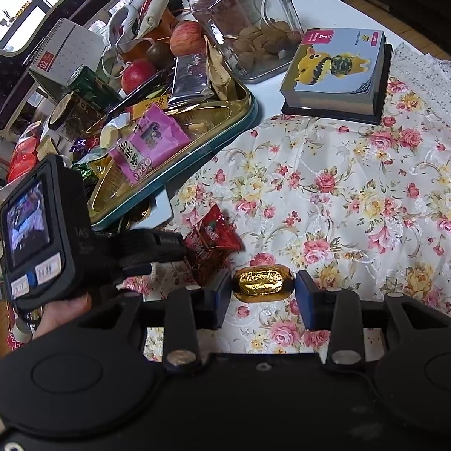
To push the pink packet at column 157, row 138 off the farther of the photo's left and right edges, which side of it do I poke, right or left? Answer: Left
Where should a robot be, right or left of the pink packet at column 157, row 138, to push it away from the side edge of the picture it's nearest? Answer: Left
